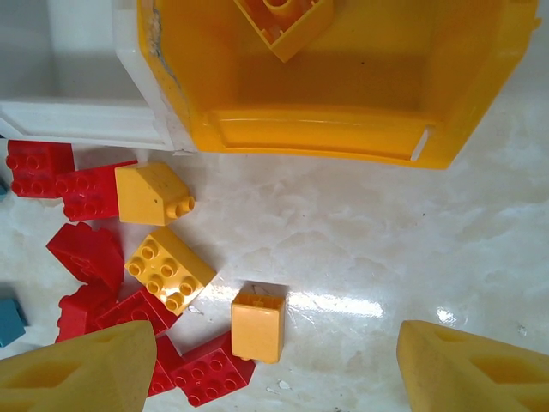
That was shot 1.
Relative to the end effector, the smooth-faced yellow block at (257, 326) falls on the left.
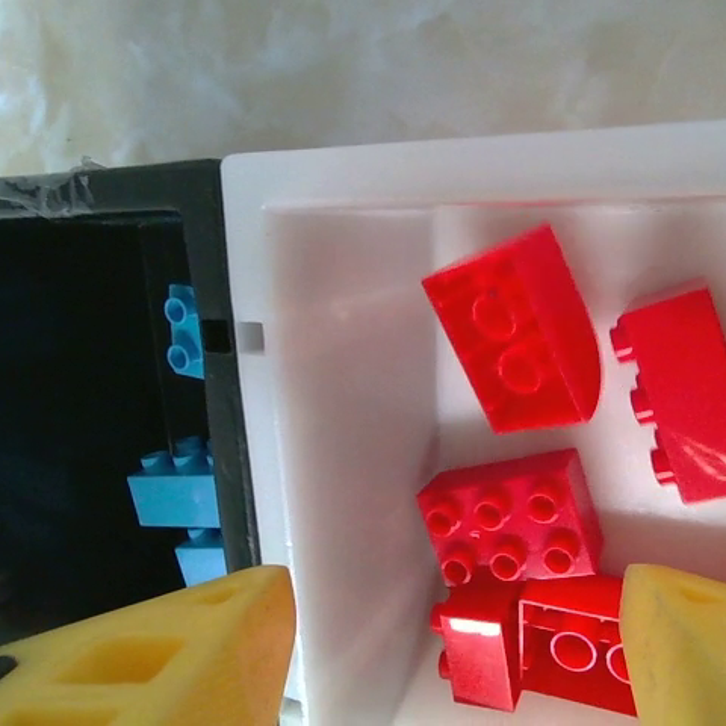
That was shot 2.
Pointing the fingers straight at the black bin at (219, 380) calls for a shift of 5.1 centimetres left and 1.5 centimetres up.
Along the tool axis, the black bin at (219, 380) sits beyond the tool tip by 4.5 centimetres.
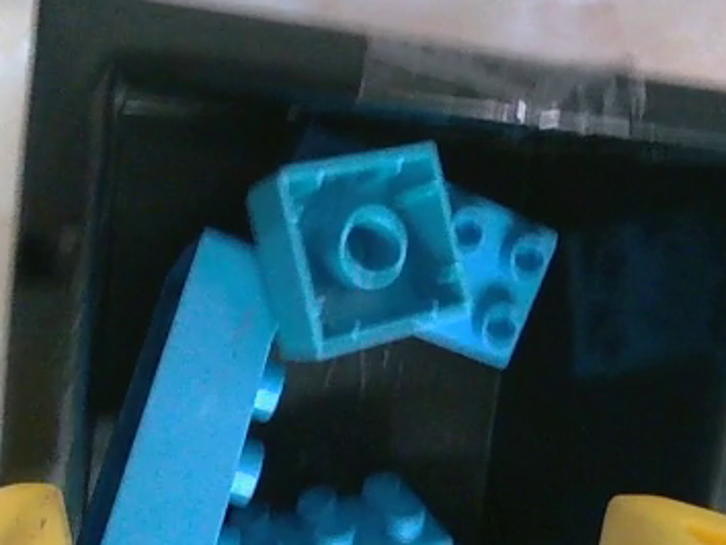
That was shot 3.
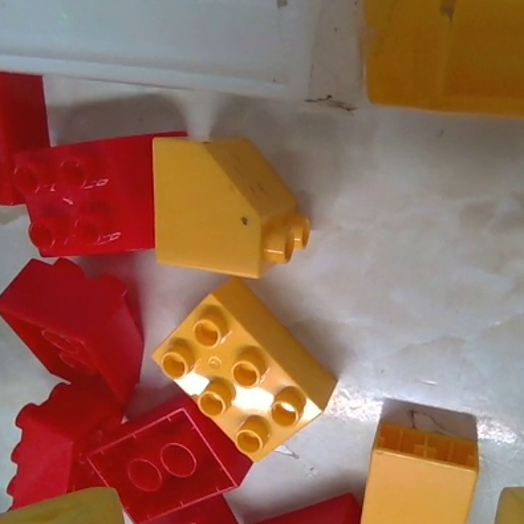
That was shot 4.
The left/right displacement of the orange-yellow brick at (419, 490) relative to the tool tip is 3.4 centimetres right.
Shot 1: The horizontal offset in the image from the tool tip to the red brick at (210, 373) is 4.3 centimetres left.
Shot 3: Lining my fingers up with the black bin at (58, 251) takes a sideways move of 3.5 centimetres left.
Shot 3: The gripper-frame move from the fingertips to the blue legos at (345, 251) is 0.1 centimetres right, 0.7 centimetres up and 5.8 centimetres forward.
